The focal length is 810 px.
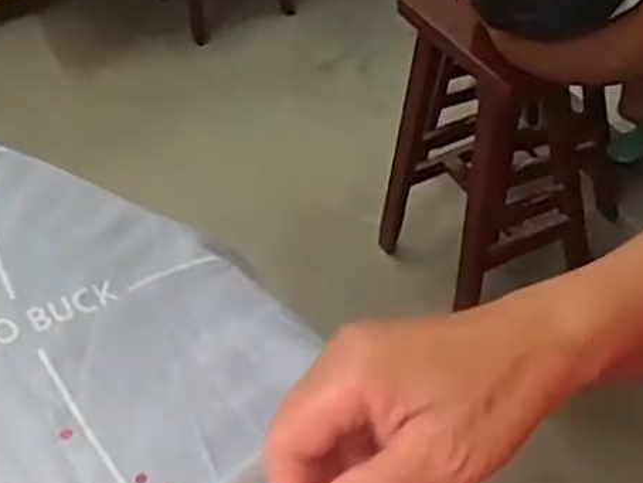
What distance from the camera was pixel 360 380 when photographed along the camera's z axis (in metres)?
0.271

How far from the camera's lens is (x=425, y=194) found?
68.77 inches

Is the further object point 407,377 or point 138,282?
point 138,282

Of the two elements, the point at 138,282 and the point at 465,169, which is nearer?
the point at 138,282

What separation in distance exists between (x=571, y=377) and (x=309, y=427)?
0.313 ft

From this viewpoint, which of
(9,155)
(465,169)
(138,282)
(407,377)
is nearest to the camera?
(407,377)

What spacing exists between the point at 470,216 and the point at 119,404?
1.151 m

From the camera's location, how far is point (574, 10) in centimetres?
105.6

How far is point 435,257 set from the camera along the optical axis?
1842 mm

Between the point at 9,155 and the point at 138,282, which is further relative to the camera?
the point at 9,155

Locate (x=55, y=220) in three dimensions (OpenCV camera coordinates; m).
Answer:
(-0.151, -0.010, 0.495)

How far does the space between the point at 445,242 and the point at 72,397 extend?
58.96 inches

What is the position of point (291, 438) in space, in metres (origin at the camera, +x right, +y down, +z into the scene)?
(-0.010, 0.068, 0.277)

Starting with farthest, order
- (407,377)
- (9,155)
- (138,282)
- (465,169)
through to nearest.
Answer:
(465,169), (9,155), (138,282), (407,377)

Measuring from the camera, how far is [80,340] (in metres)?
0.415

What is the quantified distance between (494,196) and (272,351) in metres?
1.119

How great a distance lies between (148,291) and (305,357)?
0.103 m

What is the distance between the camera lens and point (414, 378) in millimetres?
266

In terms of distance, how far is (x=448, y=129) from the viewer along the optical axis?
5.501 ft

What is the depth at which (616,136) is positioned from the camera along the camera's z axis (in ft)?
5.376

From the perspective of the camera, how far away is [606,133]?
163.7cm

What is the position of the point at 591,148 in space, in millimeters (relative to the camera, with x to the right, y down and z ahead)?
(559, -191, 1657)

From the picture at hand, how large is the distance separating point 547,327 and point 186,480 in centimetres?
16.6
